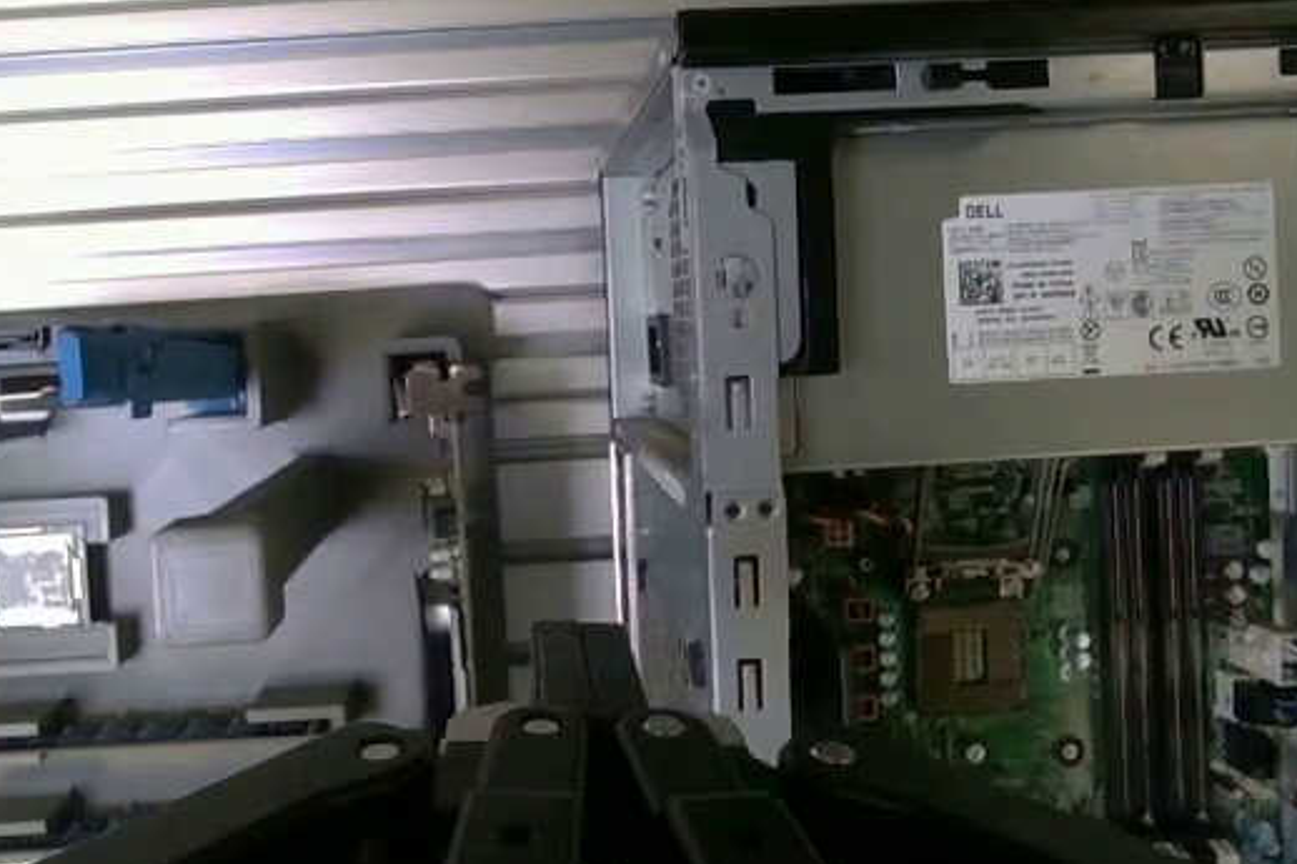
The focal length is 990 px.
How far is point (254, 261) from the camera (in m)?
0.378
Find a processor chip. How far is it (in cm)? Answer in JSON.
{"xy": [33, 564], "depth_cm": 36.2}
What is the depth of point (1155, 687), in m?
0.365
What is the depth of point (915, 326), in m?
0.224
